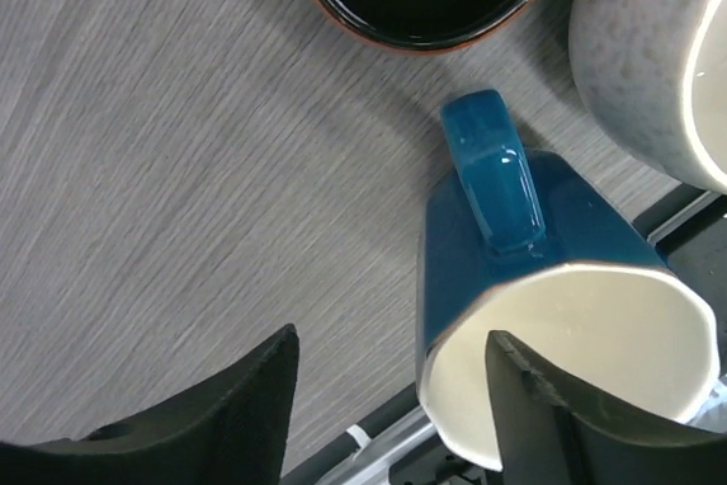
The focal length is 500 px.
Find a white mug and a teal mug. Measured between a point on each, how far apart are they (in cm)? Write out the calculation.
White mug: pixel (692, 57), depth ≈ 11.3 cm
Teal mug: pixel (528, 254), depth ≈ 12.0 cm
Offset across the image ≈ 5.8 cm
Depth offset = 12.0 − 11.3 = 0.7 cm
Distance = √(offset across the image² + depth offset²) = √(5.8² + 0.7²) = 5.8 cm
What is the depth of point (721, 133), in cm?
15.6
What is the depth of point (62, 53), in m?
0.19
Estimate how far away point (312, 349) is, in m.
0.28
